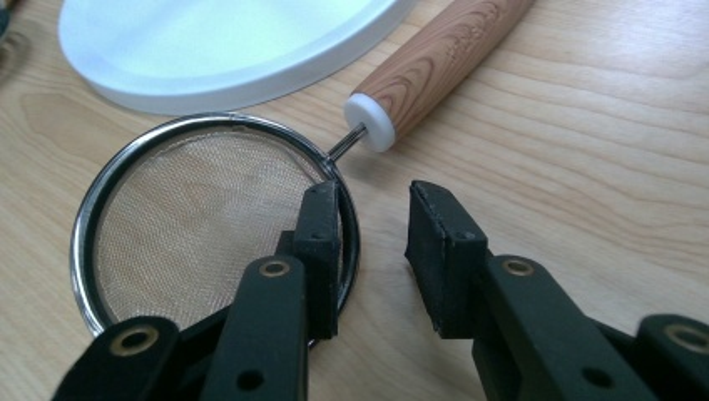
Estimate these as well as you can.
the strainer @ (x=209, y=218) depth from viewpoint:
12.9 cm
the spot at (x=231, y=219) distance from viewpoint:
12.8 cm
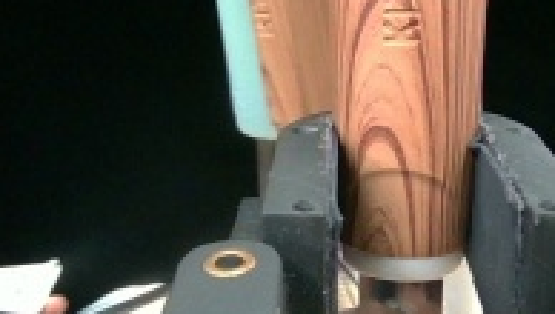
the wooden-handled utensil @ (x=410, y=21) depth from viewpoint:
9.0 cm
the spot at (x=316, y=224) distance from viewpoint:
7.5 cm
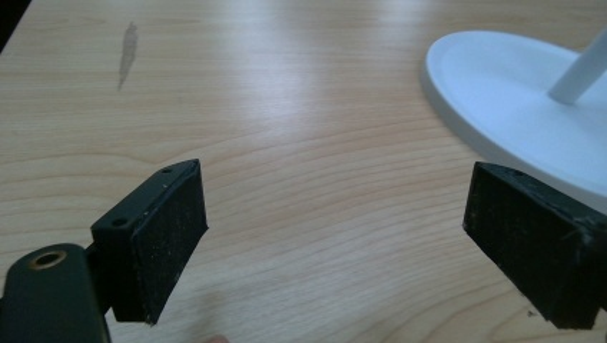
the spot at (x=10, y=210) depth from viewpoint:
12.8 cm
the wooden table @ (x=287, y=107) distance from viewpoint:
19.8 cm
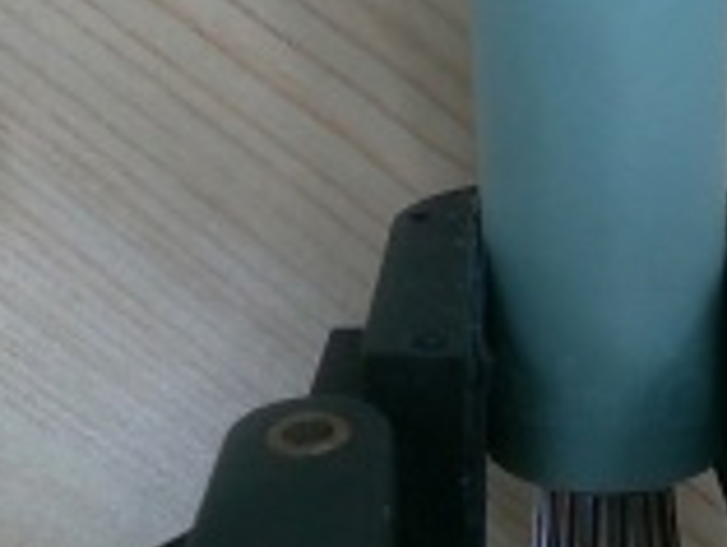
the spot at (x=423, y=95) depth from viewpoint:
10.3 cm
the teal handle @ (x=599, y=39) distance from viewpoint:
7.1 cm
